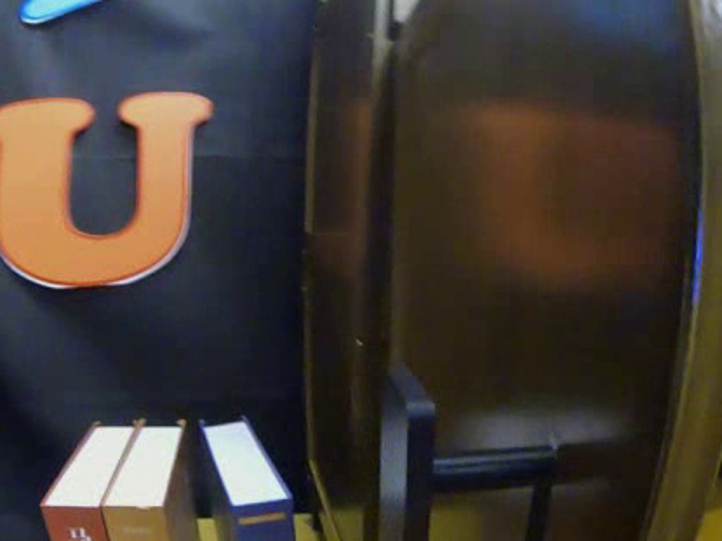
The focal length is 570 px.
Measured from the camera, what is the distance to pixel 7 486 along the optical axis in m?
0.664

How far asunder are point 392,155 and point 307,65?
53.8cm

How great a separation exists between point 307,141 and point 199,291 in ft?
0.939

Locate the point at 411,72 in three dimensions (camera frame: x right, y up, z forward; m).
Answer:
(0.026, 0.131, 0.304)

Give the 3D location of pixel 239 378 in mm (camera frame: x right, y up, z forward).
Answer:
(-178, -172, 774)

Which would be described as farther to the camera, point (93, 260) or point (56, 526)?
point (93, 260)

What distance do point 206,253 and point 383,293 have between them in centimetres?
47.0

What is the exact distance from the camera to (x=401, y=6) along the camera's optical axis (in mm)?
329

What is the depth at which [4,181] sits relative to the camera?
2.161 ft

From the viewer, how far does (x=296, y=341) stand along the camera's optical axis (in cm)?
79.6

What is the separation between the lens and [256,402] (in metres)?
0.782

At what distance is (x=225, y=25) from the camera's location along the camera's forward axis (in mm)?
754

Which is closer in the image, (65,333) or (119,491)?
(119,491)

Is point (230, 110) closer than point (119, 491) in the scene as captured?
No

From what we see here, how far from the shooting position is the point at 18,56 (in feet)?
2.158

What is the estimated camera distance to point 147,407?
2.412 ft

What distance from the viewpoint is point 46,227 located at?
68.3cm

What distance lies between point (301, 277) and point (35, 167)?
0.431 metres

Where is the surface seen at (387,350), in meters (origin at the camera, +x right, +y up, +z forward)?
(0.016, -0.057, 0.348)

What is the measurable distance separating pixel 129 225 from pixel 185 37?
32.7 centimetres

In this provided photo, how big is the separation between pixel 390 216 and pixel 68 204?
1.835 feet
